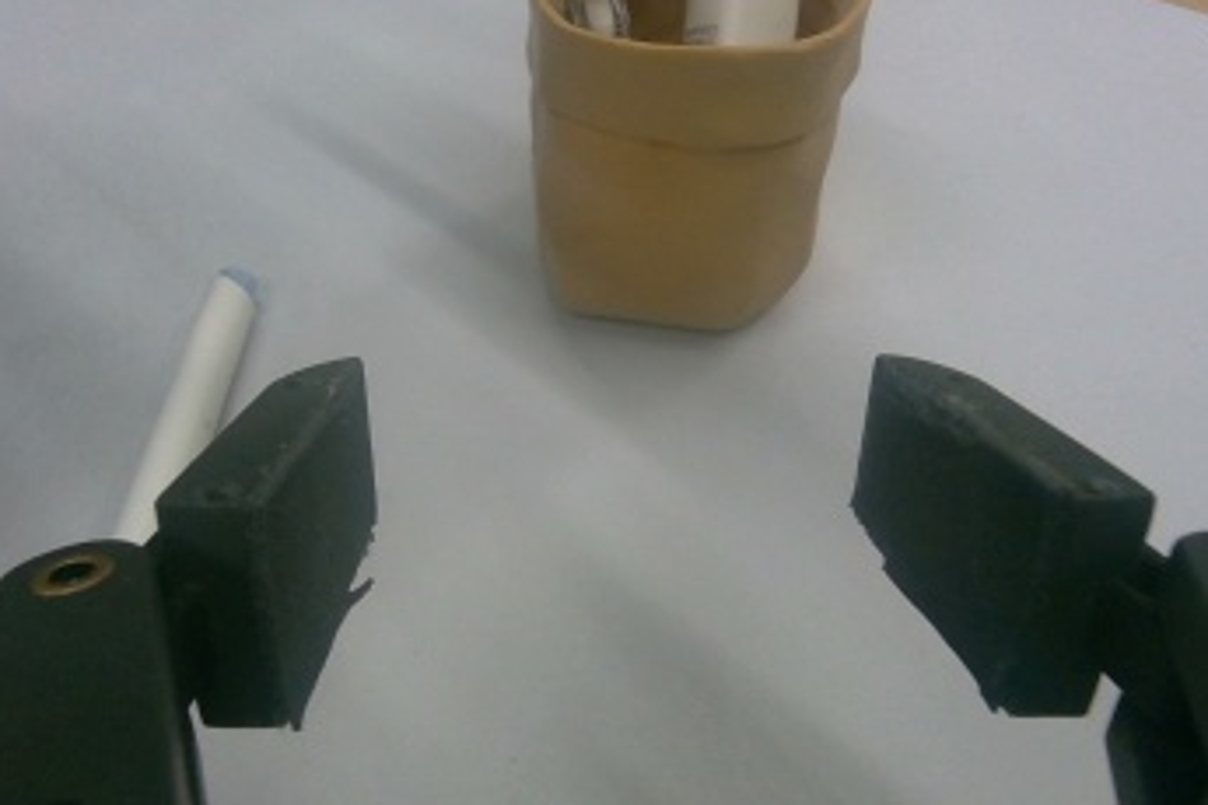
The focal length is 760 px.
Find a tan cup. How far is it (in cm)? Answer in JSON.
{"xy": [684, 131], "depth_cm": 14.0}
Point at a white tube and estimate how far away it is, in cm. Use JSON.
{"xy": [190, 418], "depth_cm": 16.8}
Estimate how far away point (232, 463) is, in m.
0.07
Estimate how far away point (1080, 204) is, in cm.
22.0
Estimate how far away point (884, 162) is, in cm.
23.3
